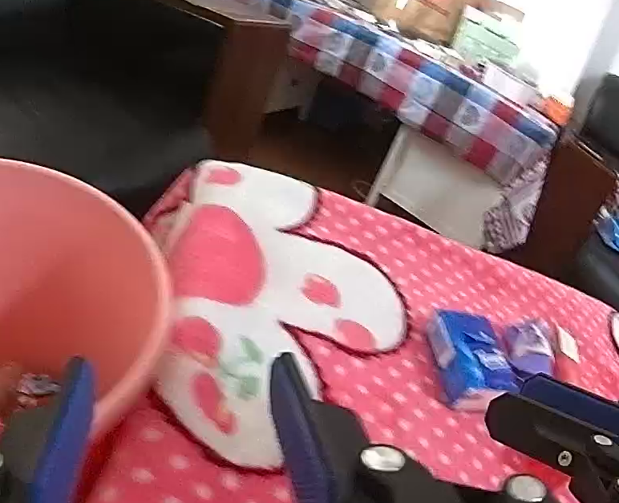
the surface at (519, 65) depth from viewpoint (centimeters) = 141
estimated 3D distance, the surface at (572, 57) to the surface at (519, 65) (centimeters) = 33
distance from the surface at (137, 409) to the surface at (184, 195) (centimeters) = 23
